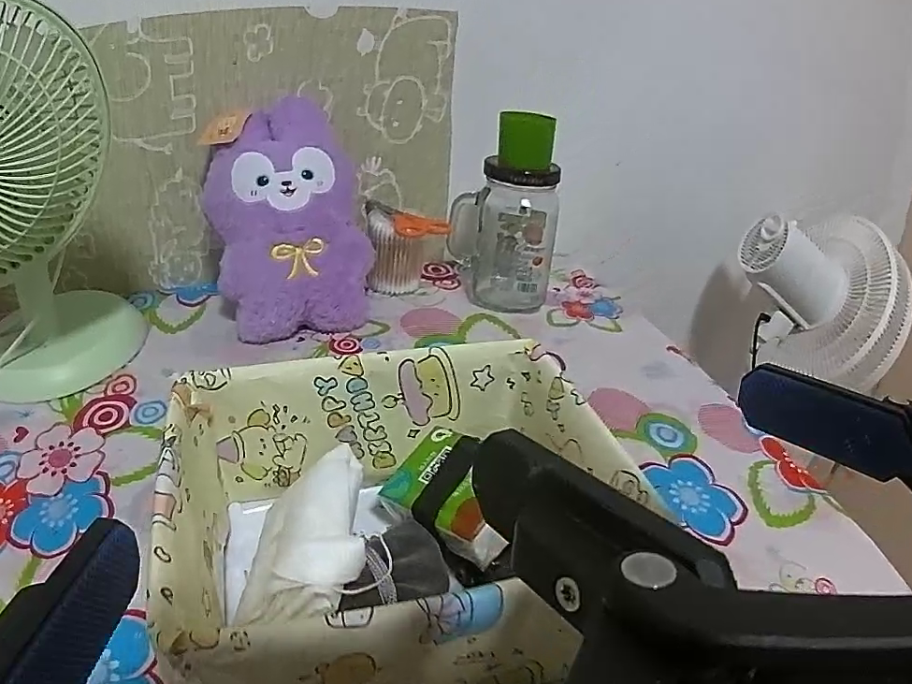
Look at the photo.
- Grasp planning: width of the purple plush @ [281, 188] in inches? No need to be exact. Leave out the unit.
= 5
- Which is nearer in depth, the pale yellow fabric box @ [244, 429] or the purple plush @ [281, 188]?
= pale yellow fabric box
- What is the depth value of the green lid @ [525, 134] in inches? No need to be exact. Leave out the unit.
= 18
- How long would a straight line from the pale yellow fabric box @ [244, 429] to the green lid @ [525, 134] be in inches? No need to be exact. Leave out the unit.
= 14
